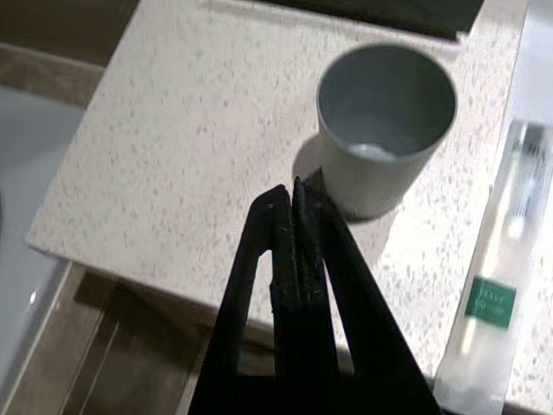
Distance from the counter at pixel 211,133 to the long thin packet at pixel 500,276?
Approximately 23.3 centimetres.
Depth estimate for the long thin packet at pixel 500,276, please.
Approximately 37.6 centimetres.
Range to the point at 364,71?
Approximately 34.5 centimetres.
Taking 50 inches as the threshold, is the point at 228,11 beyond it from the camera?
No.
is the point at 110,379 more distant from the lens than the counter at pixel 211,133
Yes.
